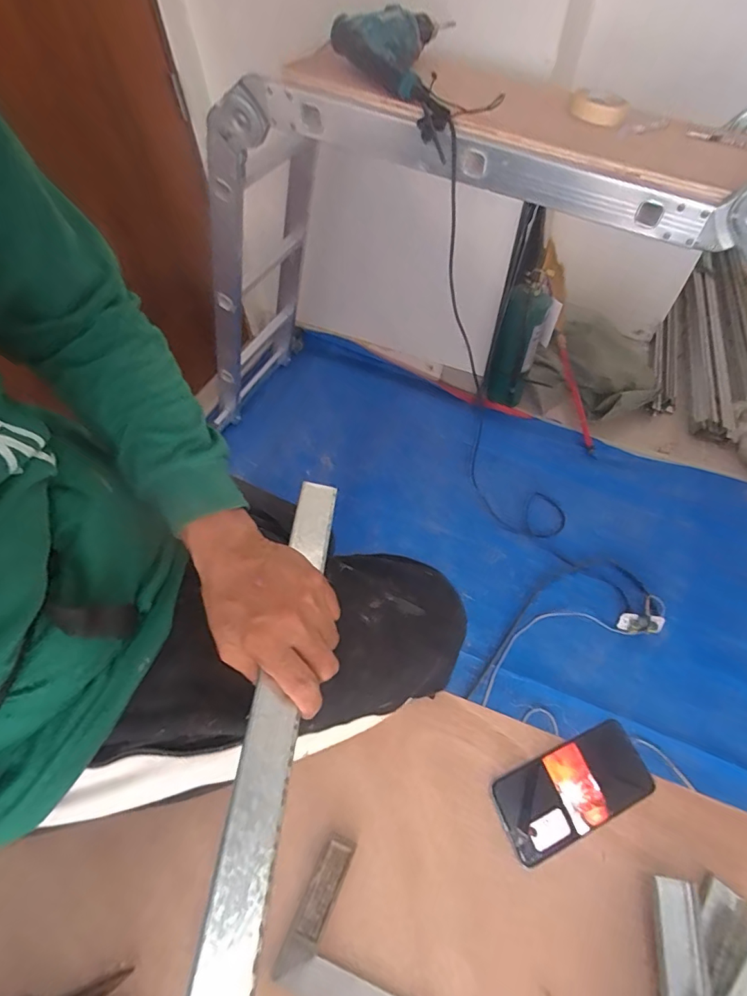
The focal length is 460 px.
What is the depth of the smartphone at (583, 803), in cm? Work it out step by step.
Opposite edges: (504, 830), (636, 751)
Actual size across the line of sight ≈ 15.3 cm
Size in the image = √((636 − 504)² + (830 − 751)²) = 154 px
Depth = focal length × actual size ÷ size in the image = 460 × 15.3 ÷ 154 = 45.7 cm
